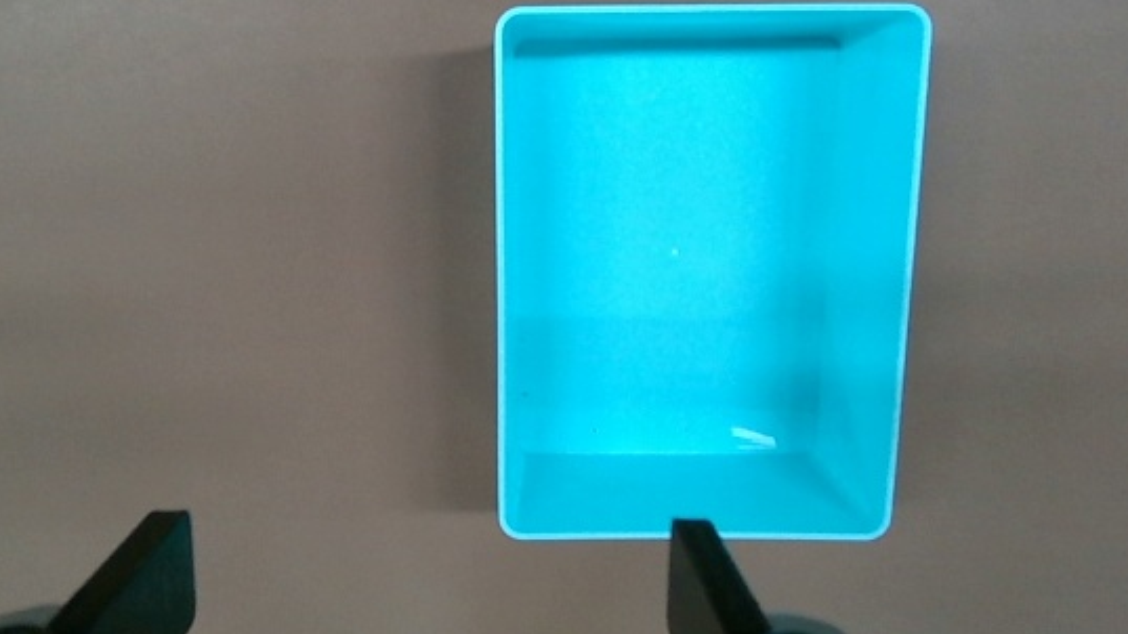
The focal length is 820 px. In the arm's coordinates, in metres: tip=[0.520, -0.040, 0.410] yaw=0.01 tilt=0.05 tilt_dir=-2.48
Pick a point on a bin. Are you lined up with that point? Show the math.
Bin: at (874, 43)
Spot straight below the gripper: (491, 259)
Offset right in the image ≈ 0.231 m
Offset up in the image ≈ 0.123 m
Image right, in the arm's axes = (cos(yaw), sin(yaw)) = (cos(0.01), sin(0.01)) = (1.000, 0.010)
Image up, in the arm's axes = (-sin(yaw), cos(yaw)) = (-0.010, 1.000)
Move = offset right × image right + offset up × image up = 0.231 × (1.000, 0.010) + 0.123 × (-0.010, 1.000) = (0.230, 0.125) m
Target = tip + move = (0.520, -0.040) + (0.230, 0.125) = (0.750, 0.085) m
Length of the move = √(0.230² + 0.125²) = 0.262 m
Lined up (within 0.02 m)? 0.262 ≥ 0.02, so no
